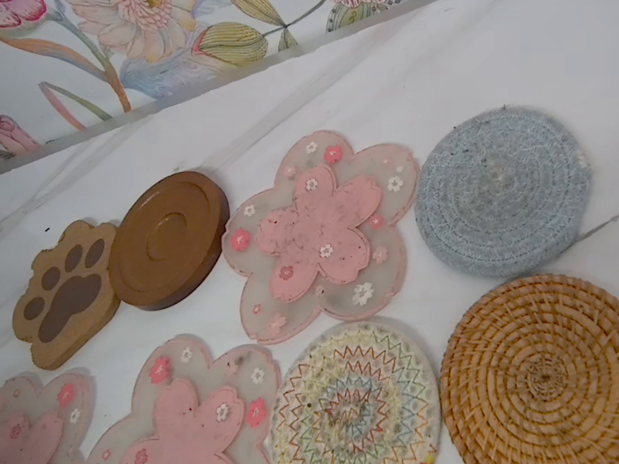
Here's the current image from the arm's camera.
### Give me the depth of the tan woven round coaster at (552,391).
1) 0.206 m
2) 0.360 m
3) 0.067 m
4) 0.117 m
1

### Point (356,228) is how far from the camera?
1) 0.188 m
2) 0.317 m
2

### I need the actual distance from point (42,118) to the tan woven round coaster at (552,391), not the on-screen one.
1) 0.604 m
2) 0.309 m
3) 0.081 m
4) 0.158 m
1

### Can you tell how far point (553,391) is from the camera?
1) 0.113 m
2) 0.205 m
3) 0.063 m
2

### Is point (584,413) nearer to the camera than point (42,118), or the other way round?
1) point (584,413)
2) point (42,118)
1

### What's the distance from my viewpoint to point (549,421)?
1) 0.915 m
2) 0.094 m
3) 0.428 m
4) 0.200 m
4

